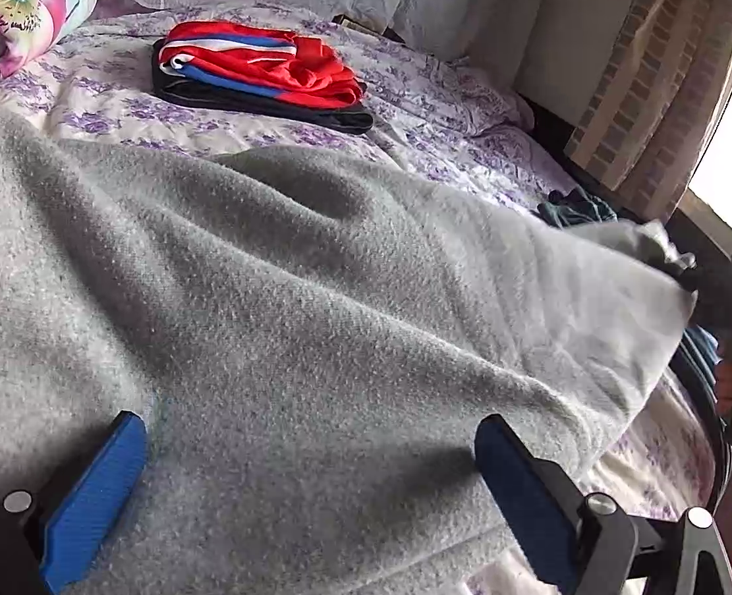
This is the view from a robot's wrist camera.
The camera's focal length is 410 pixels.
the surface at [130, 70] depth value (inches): 14.5
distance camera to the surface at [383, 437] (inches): 4.3
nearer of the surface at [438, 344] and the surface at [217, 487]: surface at [217, 487]
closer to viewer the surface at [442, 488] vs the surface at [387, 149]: surface at [442, 488]
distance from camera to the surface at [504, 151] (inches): 31.4
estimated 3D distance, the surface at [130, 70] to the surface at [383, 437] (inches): 19.3
